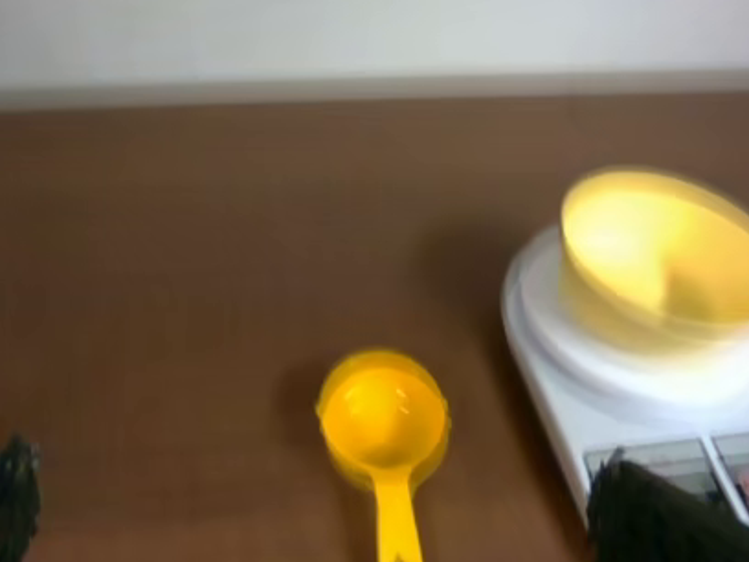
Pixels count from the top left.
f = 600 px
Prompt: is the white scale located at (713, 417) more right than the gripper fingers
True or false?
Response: True.

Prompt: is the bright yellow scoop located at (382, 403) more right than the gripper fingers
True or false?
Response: True.

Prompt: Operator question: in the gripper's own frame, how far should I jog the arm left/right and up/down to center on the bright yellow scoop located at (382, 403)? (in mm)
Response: Right 32 millimeters and down 136 millimeters.

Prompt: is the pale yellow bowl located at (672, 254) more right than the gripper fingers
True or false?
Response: True.

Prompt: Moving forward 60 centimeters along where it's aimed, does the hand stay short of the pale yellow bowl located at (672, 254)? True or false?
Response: False.

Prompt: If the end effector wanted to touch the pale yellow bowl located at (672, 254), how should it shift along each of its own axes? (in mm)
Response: Right 221 millimeters, down 82 millimeters and forward 273 millimeters.

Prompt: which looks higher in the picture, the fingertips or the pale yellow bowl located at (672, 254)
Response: The pale yellow bowl located at (672, 254).

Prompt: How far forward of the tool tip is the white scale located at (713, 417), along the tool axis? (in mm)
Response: Around 185 millimeters.

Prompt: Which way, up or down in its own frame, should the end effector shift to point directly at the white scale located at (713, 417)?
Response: Down.

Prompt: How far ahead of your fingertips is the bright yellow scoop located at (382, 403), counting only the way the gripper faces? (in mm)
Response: Around 194 millimeters.

